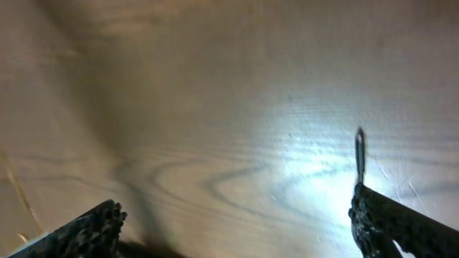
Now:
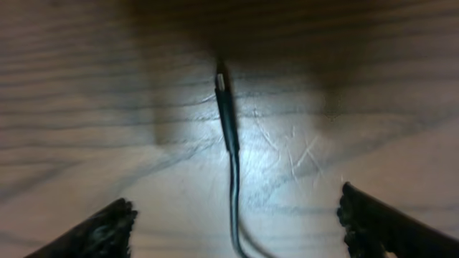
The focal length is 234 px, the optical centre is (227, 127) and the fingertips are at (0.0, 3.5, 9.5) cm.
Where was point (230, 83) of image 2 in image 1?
[365, 140]
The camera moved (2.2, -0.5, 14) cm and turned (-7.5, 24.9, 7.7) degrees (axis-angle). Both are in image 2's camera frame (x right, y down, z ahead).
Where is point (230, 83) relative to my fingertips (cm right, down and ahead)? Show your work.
Match in image 1: (365, 140)
Lens distortion: small
With the camera's turn undone = (365, 140) rotated by (7.5, -24.9, -7.7) degrees = (249, 99)
Shift in x = 249 − 230 = 19 px
Pixels from centre = 249 − 227 = 22 px
Depth = (focal length × move right − pixels from centre × move ahead) / shift = (234 × 2.2 − 22 × 14) / 19 = (514.8 − 308) / 19 = 206.8 / 19 = 10.9 cm
Right of the camera = (x − centre x) × depth / focal length = (230 − 227) × 10.9 / 234 = 0.1 cm
Down from the camera = (y − centre y) × depth / focal length = (83 − 127) × 10.9 / 234 = -2.0 cm
From the fingertips = (right, down, depth) − fingertips = (0.1, -2.0, 10.9) − (0.0, 3.5, 9.5) = (0.1, -5.5, 1.4) cm
Would closing now pinch that exact spot? no
